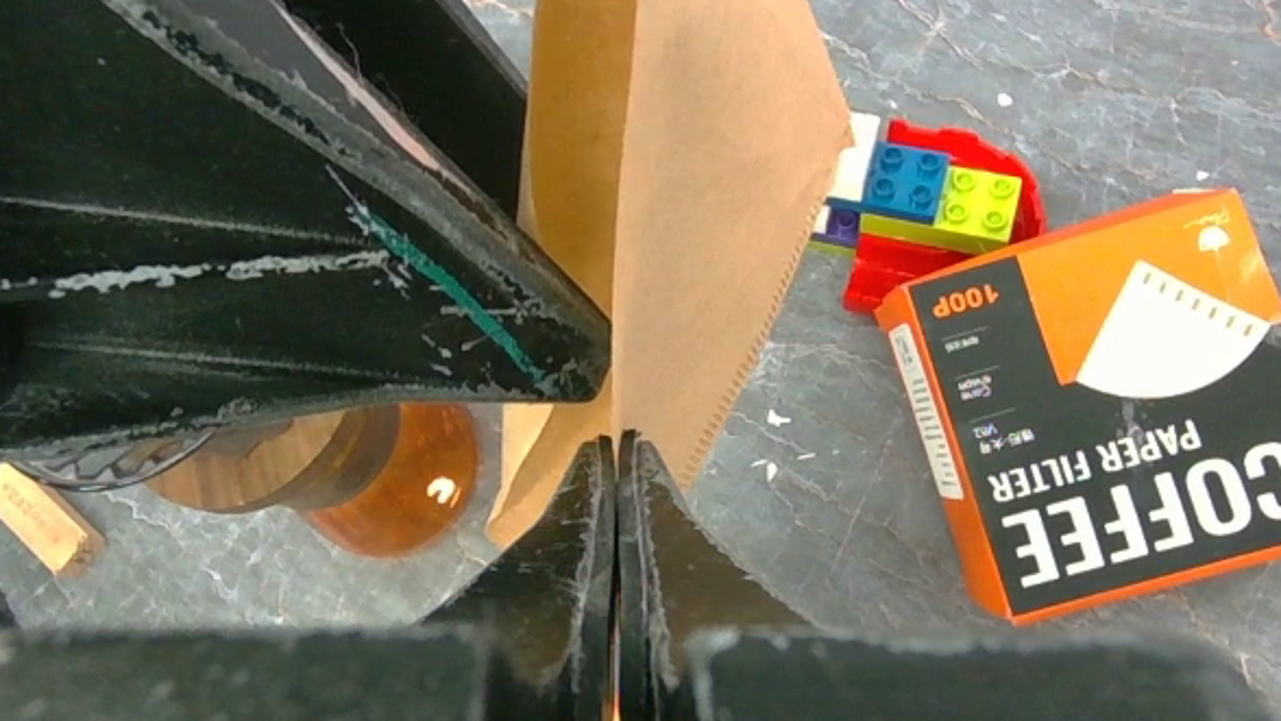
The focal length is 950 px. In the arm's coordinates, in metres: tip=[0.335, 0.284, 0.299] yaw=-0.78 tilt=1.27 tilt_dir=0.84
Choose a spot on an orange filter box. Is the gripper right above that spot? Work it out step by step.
Orange filter box: at (1138, 465)
Going straight down, the gripper lands at: (741, 630)
Error right in the picture ≈ 0.153 m
Error up in the picture ≈ 0.050 m
Picture right, in the arm's axes = (cos(yaw), sin(yaw)) = (cos(-0.78), sin(-0.78)) = (0.711, -0.703)
Picture up, in the arm's axes = (-sin(yaw), cos(yaw)) = (0.703, 0.711)
Move = error right × picture right + error up × picture up = 0.153 × (0.711, -0.703) + 0.050 × (0.703, 0.711) = (0.144, -0.072) m
Goal = tip + move = (0.335, 0.284) + (0.144, -0.072) = (0.479, 0.212) m
Length of the move = √(0.144² + (-0.072)²) = 0.161 m
Lined up (within 0.02 m)? 0.161 ≥ 0.02, so no
